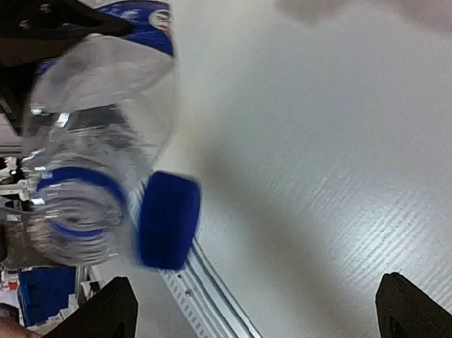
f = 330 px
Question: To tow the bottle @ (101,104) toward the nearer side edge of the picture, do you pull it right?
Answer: No

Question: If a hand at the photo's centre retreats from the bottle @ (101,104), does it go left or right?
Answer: Right

